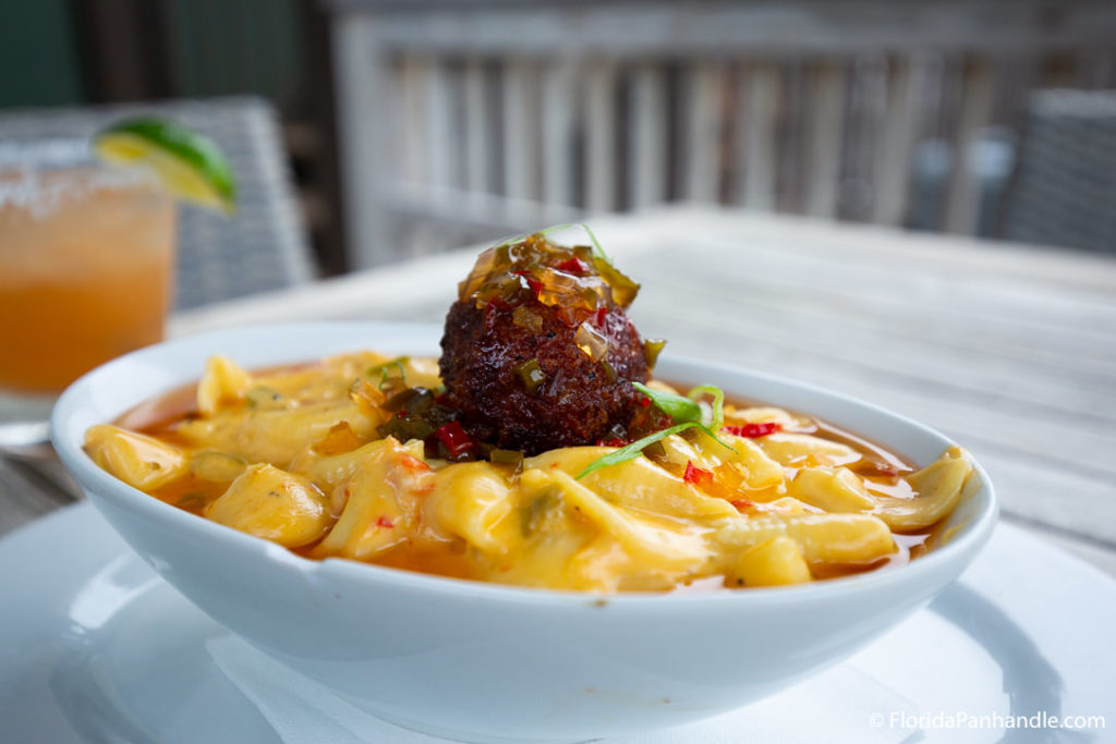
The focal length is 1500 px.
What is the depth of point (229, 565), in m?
0.259
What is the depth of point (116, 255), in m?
0.460
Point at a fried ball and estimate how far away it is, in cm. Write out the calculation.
Pixel: (543, 350)
Edge pixels: (520, 242), (565, 446)
Size in the image = √((565 − 520)² + (446 − 242)²) = 209 px
Physical size ≈ 4.2 cm
Depth = focal length × physical size ÷ size in the image = 1500 × 4.2 ÷ 209 = 30.1 cm
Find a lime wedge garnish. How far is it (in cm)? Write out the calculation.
Pixel: (172, 159)
Edge pixels: (101, 130), (235, 190)
Size in the image = √((235 − 101)² + (190 − 130)²) = 147 px
Physical size ≈ 4.6 cm
Depth = focal length × physical size ÷ size in the image = 1500 × 4.6 ÷ 147 = 46.9 cm
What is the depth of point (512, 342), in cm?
29.6
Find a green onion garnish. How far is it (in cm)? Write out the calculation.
Pixel: (641, 446)
Edge pixels: (573, 478), (706, 426)
Size in the image = √((706 − 573)² + (478 − 426)²) = 143 px
Physical size ≈ 2.7 cm
Depth = focal length × physical size ÷ size in the image = 1500 × 2.7 ÷ 143 = 28.3 cm
